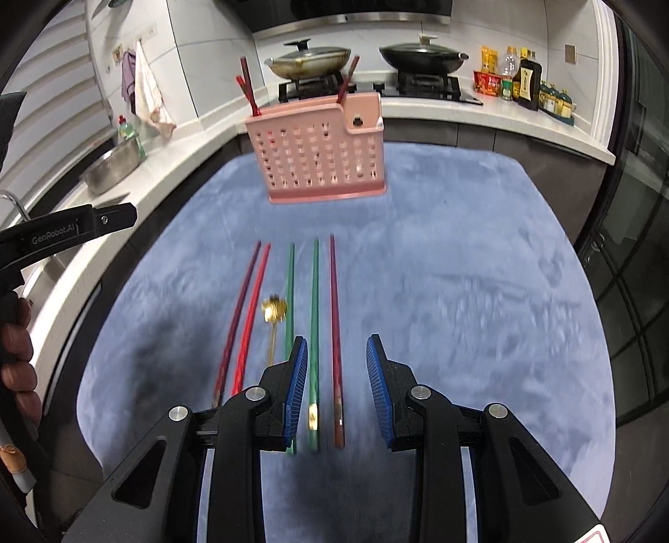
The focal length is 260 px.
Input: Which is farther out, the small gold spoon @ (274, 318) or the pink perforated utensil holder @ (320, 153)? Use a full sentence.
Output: Depth comparison of the small gold spoon @ (274, 318) and the pink perforated utensil holder @ (320, 153): the farther is the pink perforated utensil holder.
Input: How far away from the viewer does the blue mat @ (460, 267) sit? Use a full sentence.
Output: In camera coordinates, the blue mat @ (460, 267) has a depth of 267 mm.
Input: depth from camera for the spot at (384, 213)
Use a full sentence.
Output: The distance between the lens and the spot at (384, 213) is 343 mm.
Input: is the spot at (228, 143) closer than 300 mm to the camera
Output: nope
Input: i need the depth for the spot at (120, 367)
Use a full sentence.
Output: The photo places the spot at (120, 367) at a depth of 239 mm.
